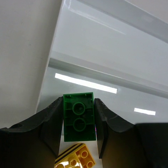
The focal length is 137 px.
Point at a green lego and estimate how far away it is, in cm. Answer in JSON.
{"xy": [79, 117], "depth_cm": 13.8}
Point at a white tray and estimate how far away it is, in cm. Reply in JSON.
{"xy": [114, 75], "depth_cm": 20.9}
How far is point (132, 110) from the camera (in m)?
0.22
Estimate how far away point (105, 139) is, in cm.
7.7
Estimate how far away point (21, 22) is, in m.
0.17
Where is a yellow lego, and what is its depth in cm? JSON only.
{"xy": [78, 159], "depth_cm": 16.3}
